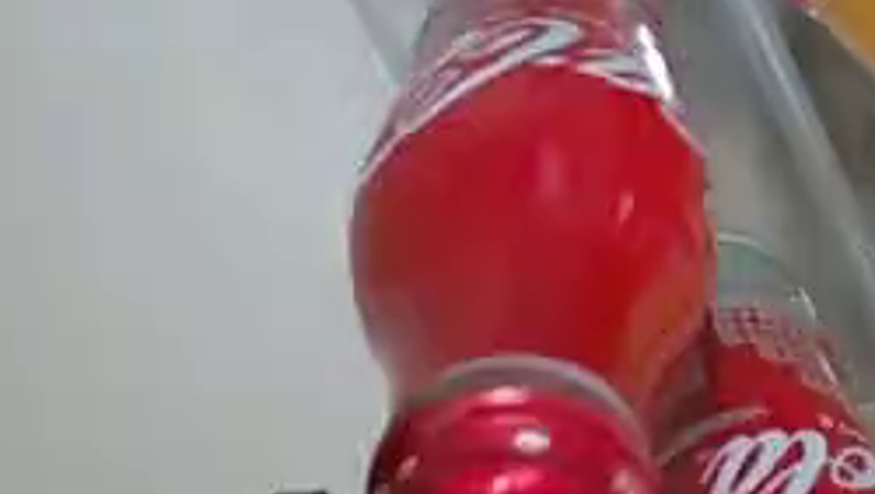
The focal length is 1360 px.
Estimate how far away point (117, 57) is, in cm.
45.1
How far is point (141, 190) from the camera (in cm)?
46.7
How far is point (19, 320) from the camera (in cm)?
48.1
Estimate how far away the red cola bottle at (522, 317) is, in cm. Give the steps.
Actual size: about 4.5 cm
Edges: (362, 317), (701, 317)
Size in pixels = 701 - 362 = 339 px
Depth = focal length * actual size / size in pixels = 1360 * 4.5 / 339 = 18.1 cm
